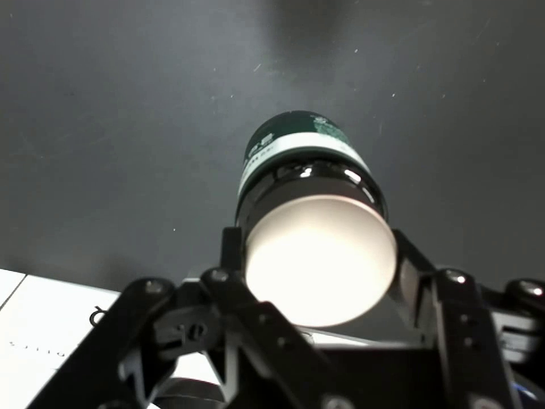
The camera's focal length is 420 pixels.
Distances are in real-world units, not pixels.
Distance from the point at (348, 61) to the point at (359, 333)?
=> about 38.0 centimetres
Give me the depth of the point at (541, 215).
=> about 47.9 centimetres
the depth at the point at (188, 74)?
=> about 39.6 centimetres
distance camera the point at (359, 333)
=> about 59.8 centimetres
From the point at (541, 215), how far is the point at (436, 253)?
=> about 11.3 centimetres
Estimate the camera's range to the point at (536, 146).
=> about 43.7 centimetres
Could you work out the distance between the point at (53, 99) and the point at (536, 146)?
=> about 48.7 centimetres
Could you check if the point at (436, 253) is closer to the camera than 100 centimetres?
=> yes
